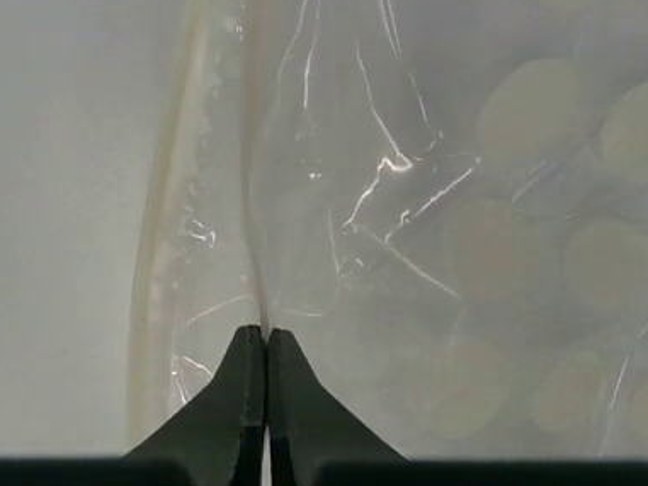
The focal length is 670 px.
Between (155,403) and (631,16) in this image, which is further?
(155,403)

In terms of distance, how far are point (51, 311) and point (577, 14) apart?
0.20 metres

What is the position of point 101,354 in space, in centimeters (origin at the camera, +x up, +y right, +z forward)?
(-4.1, -8.3, 24.1)

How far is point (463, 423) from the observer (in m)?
0.24

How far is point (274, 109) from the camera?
0.686 ft

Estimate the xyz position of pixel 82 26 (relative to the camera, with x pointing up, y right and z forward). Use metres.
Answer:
(0.071, -0.079, 0.213)

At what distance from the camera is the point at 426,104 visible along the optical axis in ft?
0.68

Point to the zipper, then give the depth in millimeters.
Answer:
[252,97], 209 millimeters

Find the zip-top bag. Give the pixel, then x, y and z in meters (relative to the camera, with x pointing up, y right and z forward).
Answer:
(540,180), at (0.019, 0.066, 0.212)

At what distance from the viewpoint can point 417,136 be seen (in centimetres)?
20.9

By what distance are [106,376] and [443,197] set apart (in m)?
0.14

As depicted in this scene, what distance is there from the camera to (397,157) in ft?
0.69

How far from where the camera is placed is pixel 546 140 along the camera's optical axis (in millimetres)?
208

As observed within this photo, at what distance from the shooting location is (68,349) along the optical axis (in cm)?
24.2

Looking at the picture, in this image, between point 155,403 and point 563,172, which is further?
point 155,403

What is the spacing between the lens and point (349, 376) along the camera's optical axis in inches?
9.15

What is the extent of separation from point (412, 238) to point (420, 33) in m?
0.06

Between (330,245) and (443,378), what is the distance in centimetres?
6.1
